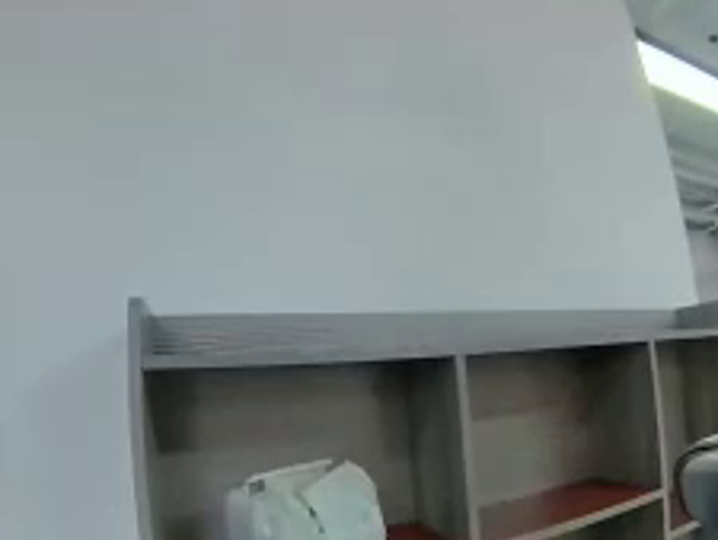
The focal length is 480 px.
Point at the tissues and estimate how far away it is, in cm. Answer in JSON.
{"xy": [304, 509], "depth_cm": 41.7}
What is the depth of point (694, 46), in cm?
225.0
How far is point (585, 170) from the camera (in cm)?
80.8
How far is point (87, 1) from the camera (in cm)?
50.4
